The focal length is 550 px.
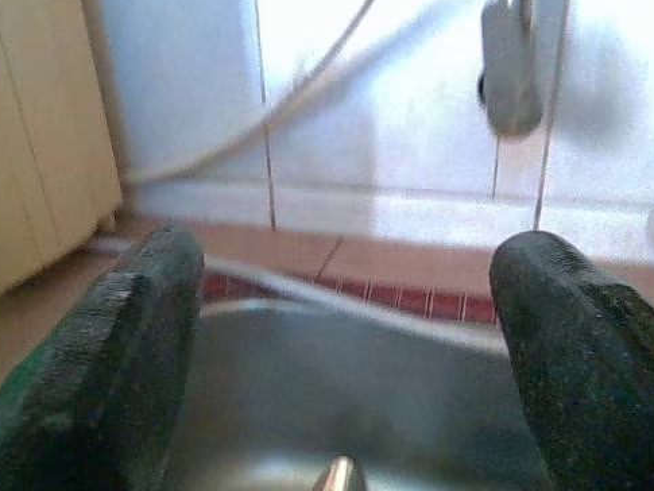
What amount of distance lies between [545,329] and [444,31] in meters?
0.287

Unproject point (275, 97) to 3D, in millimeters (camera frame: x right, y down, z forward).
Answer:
(-36, -104, 377)

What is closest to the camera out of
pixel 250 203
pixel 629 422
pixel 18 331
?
pixel 629 422

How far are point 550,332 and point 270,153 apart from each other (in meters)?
0.334

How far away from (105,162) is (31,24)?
108mm

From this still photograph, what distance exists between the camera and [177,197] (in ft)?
1.424

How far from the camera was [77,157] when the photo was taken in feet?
1.174

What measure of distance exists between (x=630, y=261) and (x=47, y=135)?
0.377 meters

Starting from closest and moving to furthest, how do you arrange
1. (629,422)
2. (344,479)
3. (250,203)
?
(629,422) → (344,479) → (250,203)

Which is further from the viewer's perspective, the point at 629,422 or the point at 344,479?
the point at 344,479

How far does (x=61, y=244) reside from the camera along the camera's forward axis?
0.345 m

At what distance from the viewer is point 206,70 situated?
383 mm

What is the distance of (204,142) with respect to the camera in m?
0.407

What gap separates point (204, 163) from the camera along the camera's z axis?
414mm

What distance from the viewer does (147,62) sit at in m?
0.392

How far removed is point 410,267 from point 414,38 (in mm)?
146

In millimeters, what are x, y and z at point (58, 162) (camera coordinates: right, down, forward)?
(-172, -53, 340)

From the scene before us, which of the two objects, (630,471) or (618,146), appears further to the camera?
(618,146)

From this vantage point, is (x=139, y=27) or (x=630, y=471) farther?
(x=139, y=27)

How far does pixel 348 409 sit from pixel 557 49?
258mm

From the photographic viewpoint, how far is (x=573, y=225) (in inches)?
14.15

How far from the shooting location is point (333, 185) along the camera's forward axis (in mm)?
394

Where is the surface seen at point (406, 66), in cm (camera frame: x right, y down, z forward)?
(5.0, -11.4, 34.4)
